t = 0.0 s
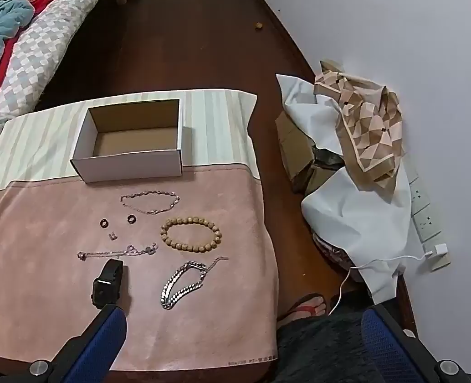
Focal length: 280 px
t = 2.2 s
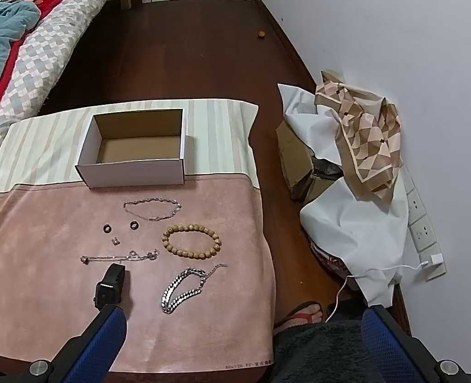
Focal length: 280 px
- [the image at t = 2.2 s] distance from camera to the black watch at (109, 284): 33.5 cm.
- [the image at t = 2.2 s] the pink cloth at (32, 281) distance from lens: 35.8 cm.
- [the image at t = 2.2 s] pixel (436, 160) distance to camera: 63.0 cm.
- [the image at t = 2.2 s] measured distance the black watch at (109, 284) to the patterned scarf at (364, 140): 78.8 cm.
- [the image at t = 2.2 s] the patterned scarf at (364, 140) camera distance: 79.8 cm.
